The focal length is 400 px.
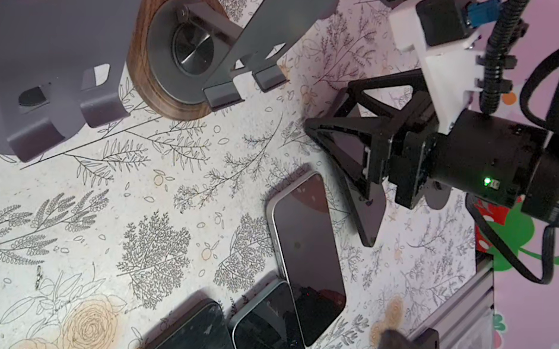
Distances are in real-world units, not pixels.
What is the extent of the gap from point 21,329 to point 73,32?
0.575 ft

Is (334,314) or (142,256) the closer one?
(142,256)

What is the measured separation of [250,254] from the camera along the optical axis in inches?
13.78

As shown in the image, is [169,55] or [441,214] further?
[441,214]

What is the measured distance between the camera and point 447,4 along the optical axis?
0.29 m

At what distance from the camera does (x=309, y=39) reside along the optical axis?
0.38m

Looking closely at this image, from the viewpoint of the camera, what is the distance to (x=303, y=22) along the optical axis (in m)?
0.23

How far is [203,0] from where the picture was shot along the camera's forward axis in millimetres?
271

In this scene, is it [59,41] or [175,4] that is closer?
[59,41]

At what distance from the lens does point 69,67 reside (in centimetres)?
14.6

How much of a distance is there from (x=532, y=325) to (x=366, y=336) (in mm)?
384

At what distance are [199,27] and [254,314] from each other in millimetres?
221

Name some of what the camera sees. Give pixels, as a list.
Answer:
- phone (367, 208)

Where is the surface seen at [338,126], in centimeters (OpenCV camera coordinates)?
(4.5, -3.9, 35.3)

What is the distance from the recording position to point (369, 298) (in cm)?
49.8

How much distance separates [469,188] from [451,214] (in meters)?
0.32

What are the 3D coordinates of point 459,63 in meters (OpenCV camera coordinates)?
(0.119, -0.074, 0.305)

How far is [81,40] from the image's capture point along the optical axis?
5.42 inches
